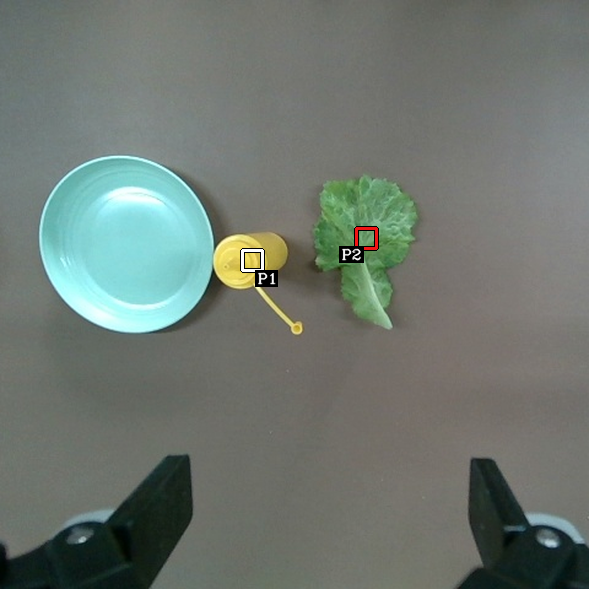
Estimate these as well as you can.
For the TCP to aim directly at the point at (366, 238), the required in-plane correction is 0.6 in to the right and 3.2 in up.
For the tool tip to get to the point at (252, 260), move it 3.3 in to the left, 2.4 in up and 9.8 in forward.
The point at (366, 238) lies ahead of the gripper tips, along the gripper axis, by 14.8 in.
